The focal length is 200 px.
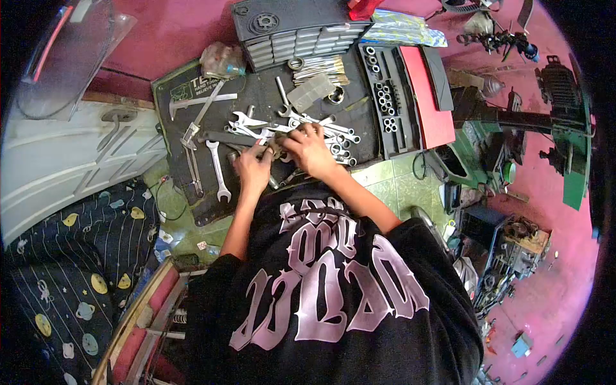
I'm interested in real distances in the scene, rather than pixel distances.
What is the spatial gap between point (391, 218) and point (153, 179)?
5.153 feet

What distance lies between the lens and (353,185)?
0.44 m

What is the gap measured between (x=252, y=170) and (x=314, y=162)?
0.14 meters

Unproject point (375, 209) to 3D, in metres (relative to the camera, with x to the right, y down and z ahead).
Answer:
(0.155, 0.034, 0.399)

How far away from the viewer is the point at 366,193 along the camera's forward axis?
43.1cm

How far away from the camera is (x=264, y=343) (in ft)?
0.55

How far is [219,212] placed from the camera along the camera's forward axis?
57.0cm

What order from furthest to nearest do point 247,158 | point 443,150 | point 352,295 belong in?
point 443,150, point 247,158, point 352,295

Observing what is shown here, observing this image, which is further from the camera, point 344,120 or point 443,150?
point 443,150

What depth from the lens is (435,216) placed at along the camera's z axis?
1.57 m

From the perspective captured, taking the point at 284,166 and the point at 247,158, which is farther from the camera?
the point at 284,166

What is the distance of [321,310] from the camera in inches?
7.84

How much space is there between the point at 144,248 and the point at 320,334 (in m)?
1.53

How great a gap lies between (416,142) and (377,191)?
89.4 centimetres

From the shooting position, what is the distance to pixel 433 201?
4.962 ft

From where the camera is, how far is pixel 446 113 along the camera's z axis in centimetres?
55.1

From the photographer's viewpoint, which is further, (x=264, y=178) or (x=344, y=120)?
(x=344, y=120)

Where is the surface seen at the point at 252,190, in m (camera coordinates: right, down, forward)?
(-0.108, -0.006, 0.421)

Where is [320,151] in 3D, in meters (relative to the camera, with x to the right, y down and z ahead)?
(0.041, -0.095, 0.445)

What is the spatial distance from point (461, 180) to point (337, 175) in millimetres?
1531

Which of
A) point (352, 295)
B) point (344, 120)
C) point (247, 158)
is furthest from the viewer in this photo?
point (344, 120)

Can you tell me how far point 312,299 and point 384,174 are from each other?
4.467 ft

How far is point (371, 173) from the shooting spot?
4.628 ft
